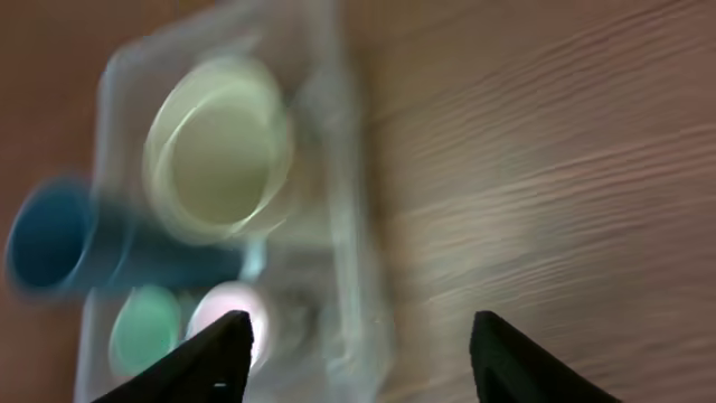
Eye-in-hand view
the pink cup located at (228, 296) observed depth	31.6 centimeters
depth reading for the spot at pixel (443, 177)	38.0 centimeters
camera range to the spot at pixel (675, 143)	31.3 centimeters
depth at the spot at pixel (468, 214)	36.4 centimeters
farther from camera (the spot at pixel (125, 271) vs the spot at pixel (304, 349))	the spot at pixel (304, 349)
the spot at pixel (468, 262) z-depth	35.5 centimeters
